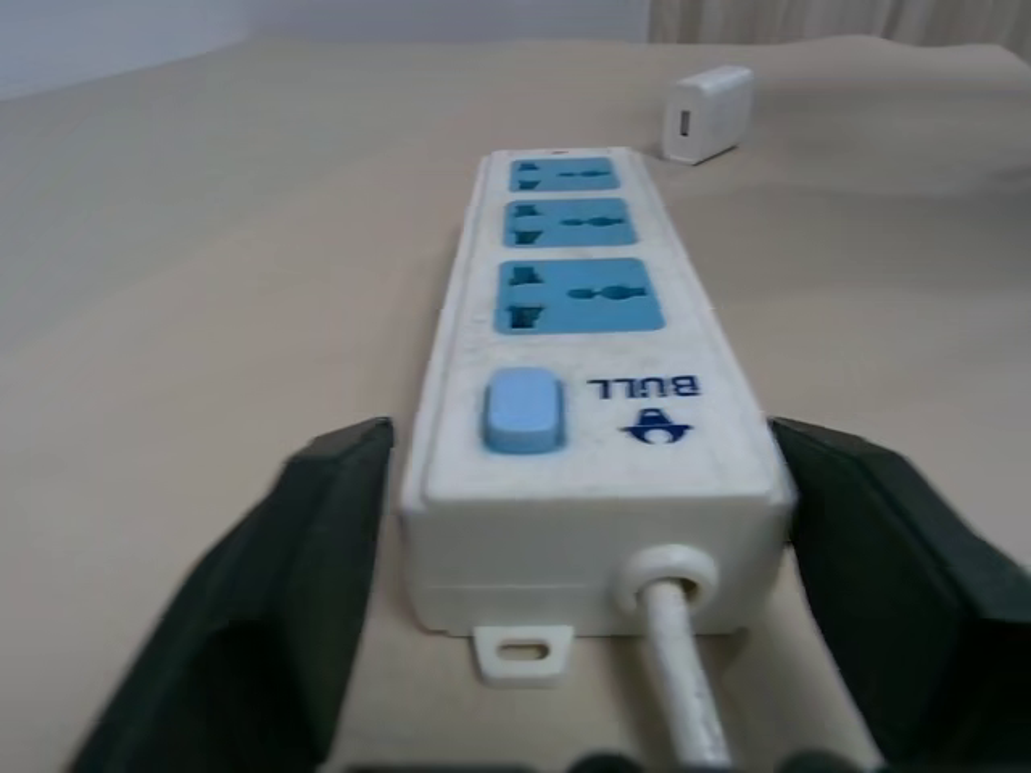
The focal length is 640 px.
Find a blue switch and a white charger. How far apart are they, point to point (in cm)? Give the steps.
Blue switch: at (524, 417), depth ~ 9.5 cm
White charger: at (706, 119), depth ~ 29.2 cm
Offset in the image plane ~ 15.5 cm
Depth offset = 29.2 - 9.5 = 19.7 cm
Straight-line distance = sqrt(offset in the image plane**2 + depth offset**2) = sqrt(15.5**2 + 19.7**2) = 25.1 cm
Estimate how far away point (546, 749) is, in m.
0.09
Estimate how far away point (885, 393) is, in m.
0.15
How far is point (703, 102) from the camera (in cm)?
28.8
